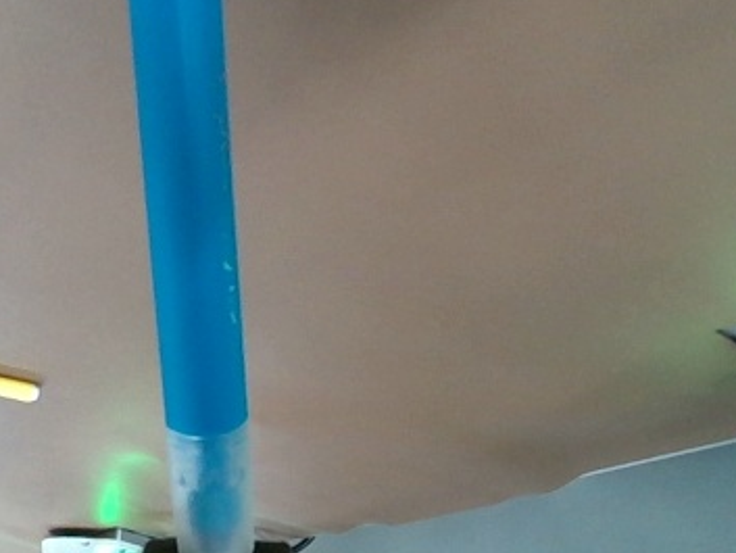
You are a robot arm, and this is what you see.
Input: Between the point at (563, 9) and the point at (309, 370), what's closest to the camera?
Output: point at (563, 9)
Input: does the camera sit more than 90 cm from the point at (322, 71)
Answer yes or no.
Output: No
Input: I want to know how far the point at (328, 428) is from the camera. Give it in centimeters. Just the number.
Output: 73.4
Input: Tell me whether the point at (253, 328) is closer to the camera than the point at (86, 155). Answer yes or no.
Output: No
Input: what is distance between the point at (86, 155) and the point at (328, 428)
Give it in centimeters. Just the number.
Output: 40.4
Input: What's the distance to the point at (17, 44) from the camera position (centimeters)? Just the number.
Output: 33.5
